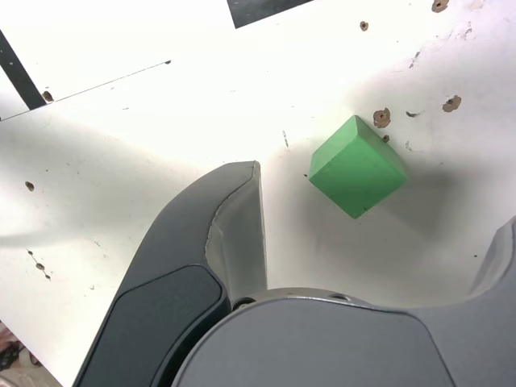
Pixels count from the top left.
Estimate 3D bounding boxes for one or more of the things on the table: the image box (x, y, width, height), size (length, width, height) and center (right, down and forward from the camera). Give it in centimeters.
green cube: [309, 116, 98, 102]; [4.2, 4.1, 4.1]; [6.1, -2.0, 19.9] cm

